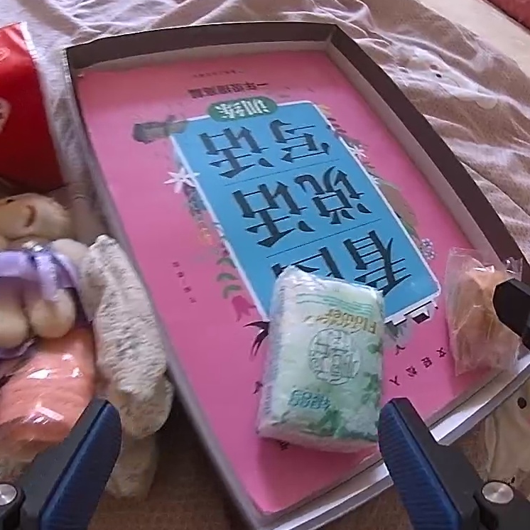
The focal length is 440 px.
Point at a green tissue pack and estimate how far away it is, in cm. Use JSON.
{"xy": [322, 362], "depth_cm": 18.2}
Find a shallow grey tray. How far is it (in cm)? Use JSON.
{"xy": [201, 39], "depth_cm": 28.1}
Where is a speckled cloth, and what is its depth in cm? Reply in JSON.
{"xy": [123, 334], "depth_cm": 14.9}
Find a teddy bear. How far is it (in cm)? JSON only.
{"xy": [20, 263], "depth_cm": 15.6}
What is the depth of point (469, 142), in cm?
33.1
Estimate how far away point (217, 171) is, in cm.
25.1
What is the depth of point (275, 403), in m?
0.174
